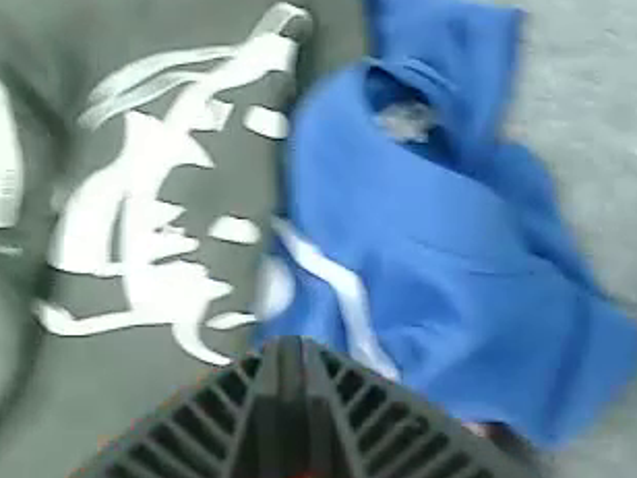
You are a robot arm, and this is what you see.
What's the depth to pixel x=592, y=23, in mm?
327
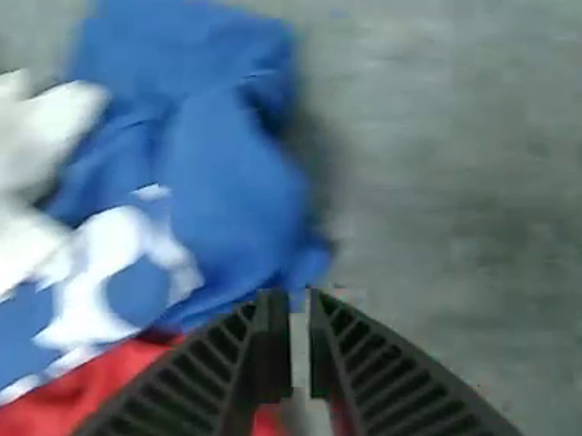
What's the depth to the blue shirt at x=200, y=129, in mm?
266
